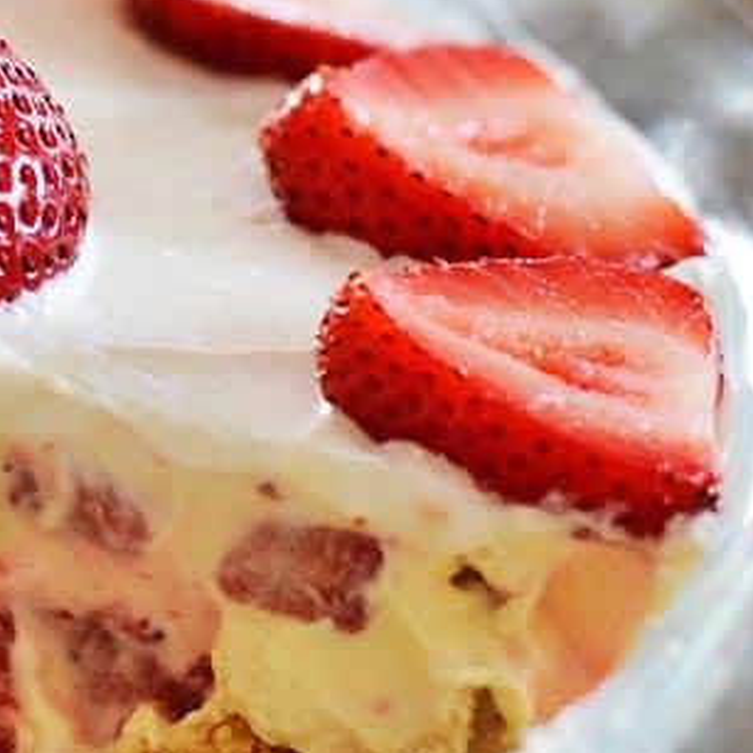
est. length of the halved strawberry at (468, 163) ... 0.038 m
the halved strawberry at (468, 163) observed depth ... 0.384 m
